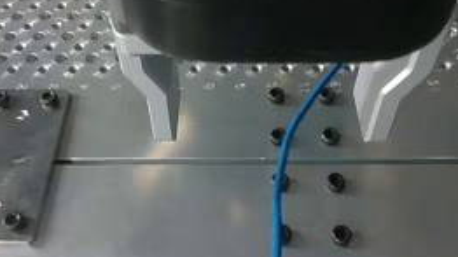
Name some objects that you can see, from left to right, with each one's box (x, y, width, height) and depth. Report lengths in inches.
- black bolt: [3, 212, 25, 21], 11.0 in
- black bolt: [40, 91, 19, 17], 12.7 in
- black bolt: [267, 87, 18, 18], 13.0 in
- black bolt: [269, 128, 16, 17], 12.3 in
- black bolt: [318, 87, 18, 18], 12.9 in
- black bolt: [322, 128, 17, 17], 12.2 in
- black bolt: [327, 173, 19, 21], 11.5 in
- black bolt: [332, 226, 21, 21], 10.8 in

